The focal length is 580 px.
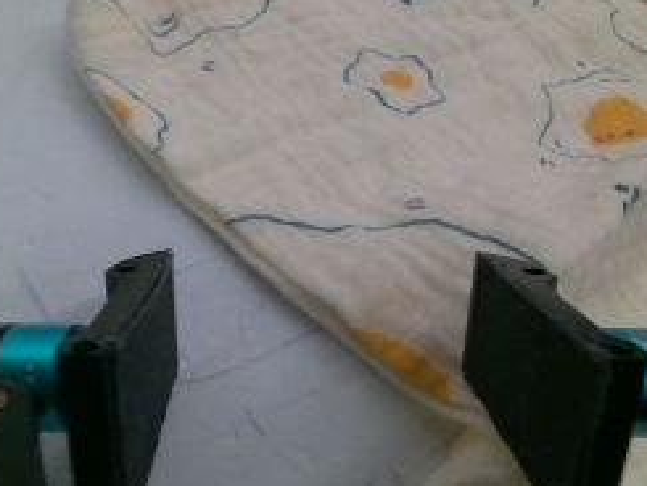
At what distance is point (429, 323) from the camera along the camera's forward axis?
10.7 centimetres

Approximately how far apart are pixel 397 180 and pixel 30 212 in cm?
8.5

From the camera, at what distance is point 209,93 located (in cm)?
14.7

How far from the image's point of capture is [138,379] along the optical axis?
72 mm

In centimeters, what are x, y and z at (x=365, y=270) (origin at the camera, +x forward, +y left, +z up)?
(11.3, -0.8, -0.5)

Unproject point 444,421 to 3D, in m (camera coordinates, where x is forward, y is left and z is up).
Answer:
(0.104, -0.021, -0.032)

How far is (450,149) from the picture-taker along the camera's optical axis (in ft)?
0.536

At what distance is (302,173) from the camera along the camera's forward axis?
0.436ft

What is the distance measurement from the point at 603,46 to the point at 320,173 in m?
0.136

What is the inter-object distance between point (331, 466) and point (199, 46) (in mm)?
115

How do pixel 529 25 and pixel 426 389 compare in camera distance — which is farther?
pixel 529 25

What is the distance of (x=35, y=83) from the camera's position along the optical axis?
138 mm

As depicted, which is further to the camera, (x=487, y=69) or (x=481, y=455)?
(x=487, y=69)

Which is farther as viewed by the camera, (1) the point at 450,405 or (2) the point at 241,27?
(2) the point at 241,27

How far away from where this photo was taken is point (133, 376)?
69 millimetres

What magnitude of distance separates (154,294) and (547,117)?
0.487 ft

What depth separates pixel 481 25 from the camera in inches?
8.06

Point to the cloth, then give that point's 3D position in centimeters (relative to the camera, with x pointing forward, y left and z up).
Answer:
(500, 136), at (17.4, -5.1, 3.1)
